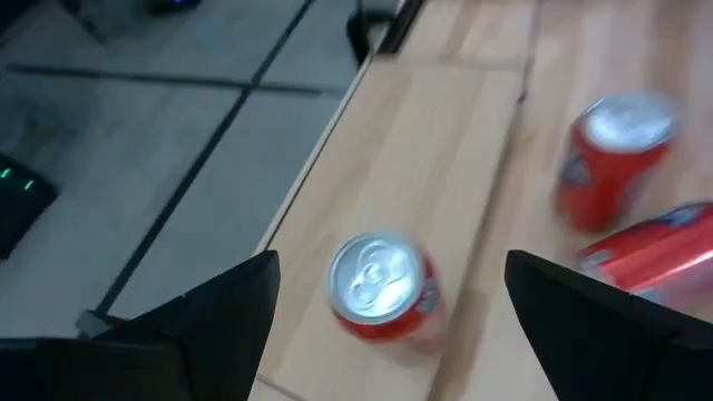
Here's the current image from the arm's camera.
Q1. How much do the fingers need to go left or right to get in line with the red can located at (652, 260) (centimeters)?
A1. Maybe 19.7 centimeters right.

Q2. In a straight line, how far is the red canned beverage located at (384, 294) from the fingertips (centimeters)?
A2. 10.2 centimeters in a straight line.

Q3. depth of the red can located at (652, 260)
Measure in centimeters.
A3. About 25.2 centimeters from the camera.

